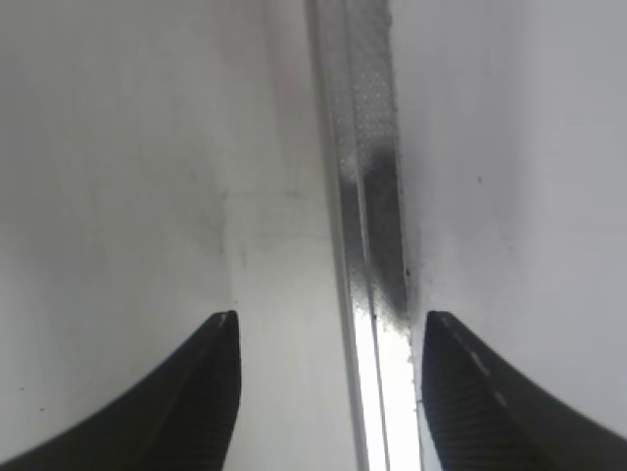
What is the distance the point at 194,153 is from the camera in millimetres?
131

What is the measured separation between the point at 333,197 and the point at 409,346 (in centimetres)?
5.0

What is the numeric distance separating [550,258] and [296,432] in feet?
0.308

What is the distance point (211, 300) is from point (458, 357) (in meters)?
0.076

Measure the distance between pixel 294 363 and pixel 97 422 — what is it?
0.081 meters

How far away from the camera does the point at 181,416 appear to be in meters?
0.078

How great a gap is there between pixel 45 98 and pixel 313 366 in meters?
0.107

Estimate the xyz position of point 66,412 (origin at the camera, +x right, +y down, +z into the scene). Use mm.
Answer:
(-78, 61, 153)

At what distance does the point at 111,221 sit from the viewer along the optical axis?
0.445 feet

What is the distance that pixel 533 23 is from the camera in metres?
0.120

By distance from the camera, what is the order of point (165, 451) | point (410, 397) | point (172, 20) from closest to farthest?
point (165, 451) → point (172, 20) → point (410, 397)

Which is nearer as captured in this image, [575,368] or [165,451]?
[165,451]

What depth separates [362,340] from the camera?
5.66 inches

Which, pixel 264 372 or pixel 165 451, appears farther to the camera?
pixel 264 372

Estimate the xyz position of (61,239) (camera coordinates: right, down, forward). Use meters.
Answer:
(-0.071, 0.006, 0.137)

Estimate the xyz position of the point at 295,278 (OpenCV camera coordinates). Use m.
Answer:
(-0.005, 0.017, 0.141)

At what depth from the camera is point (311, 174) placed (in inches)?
5.22

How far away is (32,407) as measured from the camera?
0.152 meters

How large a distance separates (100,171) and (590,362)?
15.2cm

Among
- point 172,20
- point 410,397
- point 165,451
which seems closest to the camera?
point 165,451

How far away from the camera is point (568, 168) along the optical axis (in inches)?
5.11

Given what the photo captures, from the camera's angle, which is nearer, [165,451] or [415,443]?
[165,451]

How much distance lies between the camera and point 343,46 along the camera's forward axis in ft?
0.400
